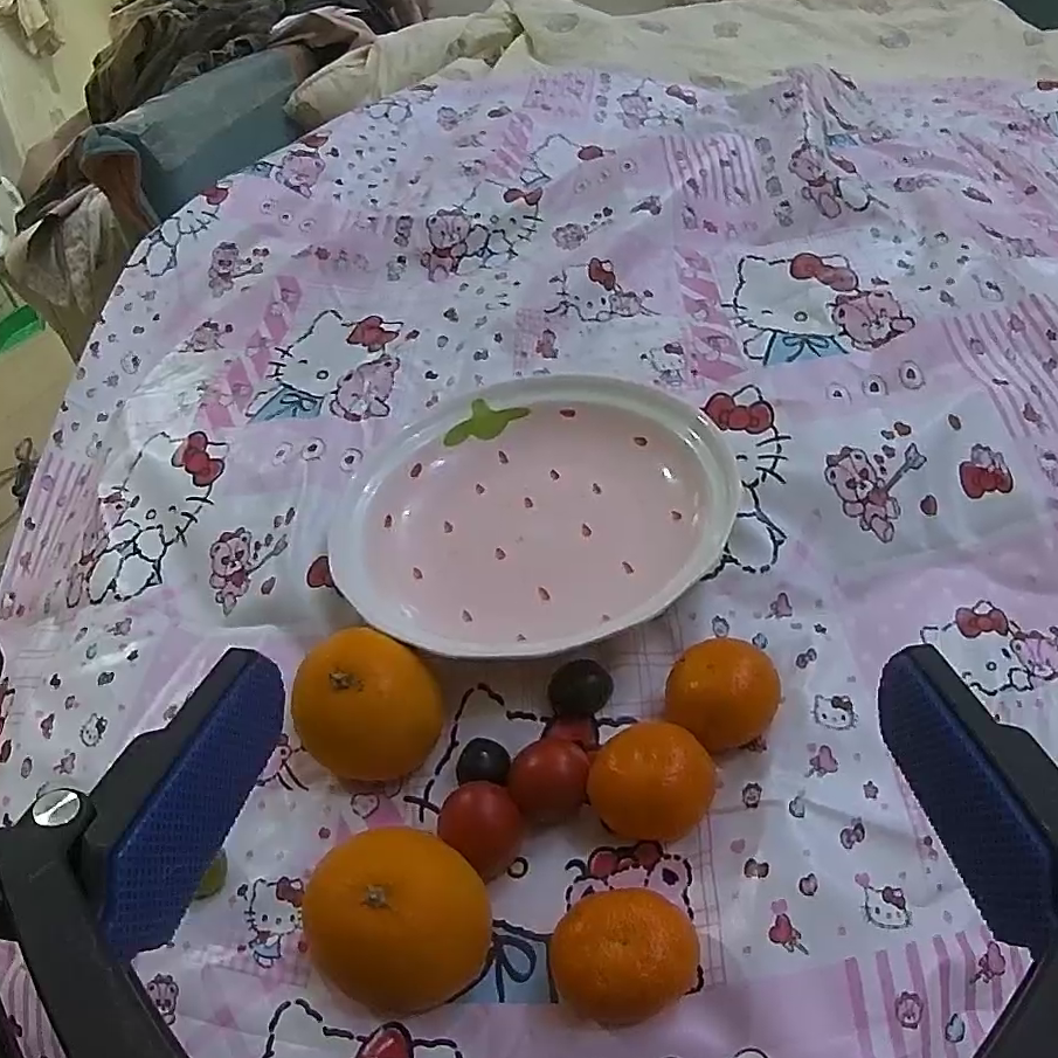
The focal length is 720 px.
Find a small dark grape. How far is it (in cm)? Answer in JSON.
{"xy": [484, 761], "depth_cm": 25.1}
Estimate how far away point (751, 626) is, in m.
0.30
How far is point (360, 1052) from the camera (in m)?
0.16
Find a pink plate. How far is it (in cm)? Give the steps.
Position in the image: (537, 518)
Endpoints: (334, 579), (731, 457)
Size in pixels = √((731 - 334)² + (579 - 457)²) = 415 px
Actual size ≈ 19.7 cm
Distance from the camera = focal length × actual size / size in pixels = 720 × 19.7 / 415 = 34.2 cm
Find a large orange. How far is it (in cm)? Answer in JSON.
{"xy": [393, 908], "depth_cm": 17.7}
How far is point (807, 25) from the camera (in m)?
1.09
